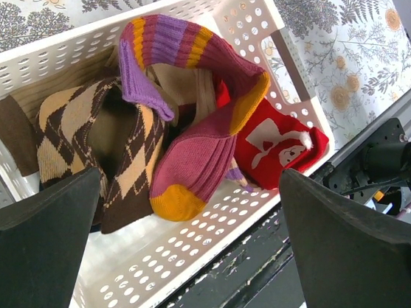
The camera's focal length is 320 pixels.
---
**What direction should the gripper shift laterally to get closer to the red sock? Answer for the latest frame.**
right

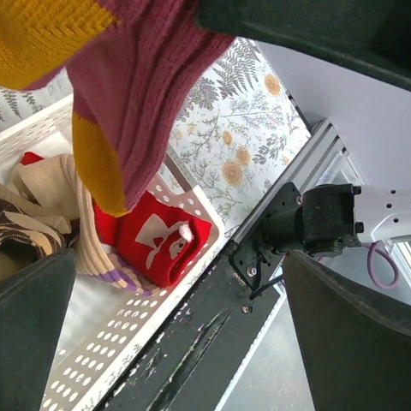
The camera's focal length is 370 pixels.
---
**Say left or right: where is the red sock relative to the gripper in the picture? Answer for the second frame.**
left

